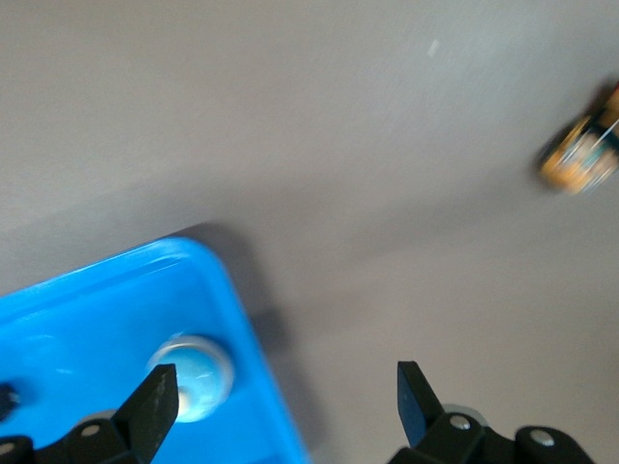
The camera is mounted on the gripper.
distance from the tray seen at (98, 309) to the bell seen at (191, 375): 96 millimetres
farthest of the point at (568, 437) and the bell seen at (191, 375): The bell seen at (191, 375)
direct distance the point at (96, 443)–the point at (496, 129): 280 millimetres
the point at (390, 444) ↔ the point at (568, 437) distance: 262 millimetres
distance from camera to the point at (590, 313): 292 millimetres
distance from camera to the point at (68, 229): 286 millimetres
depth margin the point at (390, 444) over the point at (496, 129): 61 millimetres
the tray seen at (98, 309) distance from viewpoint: 296 millimetres
